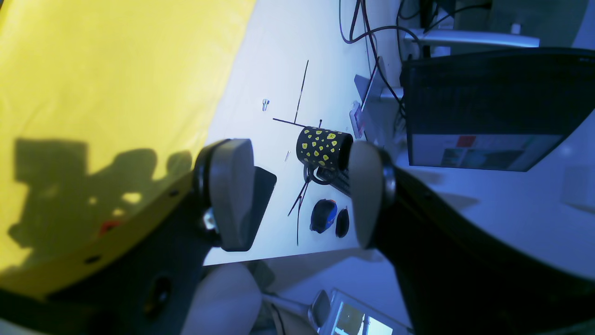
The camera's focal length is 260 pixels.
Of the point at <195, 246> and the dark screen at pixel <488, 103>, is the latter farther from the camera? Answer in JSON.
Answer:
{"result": true}
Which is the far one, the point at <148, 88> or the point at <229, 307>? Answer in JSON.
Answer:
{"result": "point at <229, 307>"}
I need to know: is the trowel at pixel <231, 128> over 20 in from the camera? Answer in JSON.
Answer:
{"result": null}
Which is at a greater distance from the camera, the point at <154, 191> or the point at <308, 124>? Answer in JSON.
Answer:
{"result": "point at <308, 124>"}
